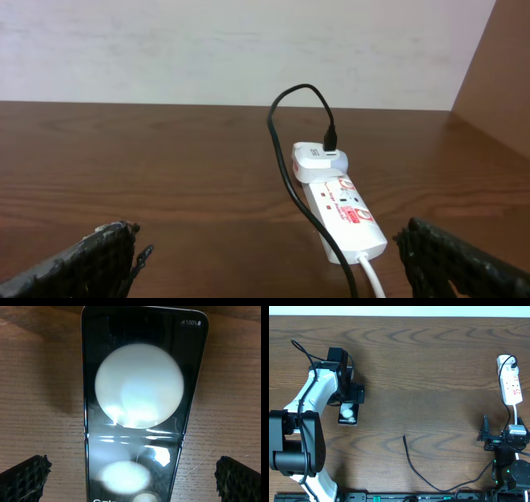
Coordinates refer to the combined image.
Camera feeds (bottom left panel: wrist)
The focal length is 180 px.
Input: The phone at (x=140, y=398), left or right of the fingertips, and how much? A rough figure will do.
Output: 5 millimetres right
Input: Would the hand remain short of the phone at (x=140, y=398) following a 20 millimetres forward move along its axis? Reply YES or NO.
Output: YES
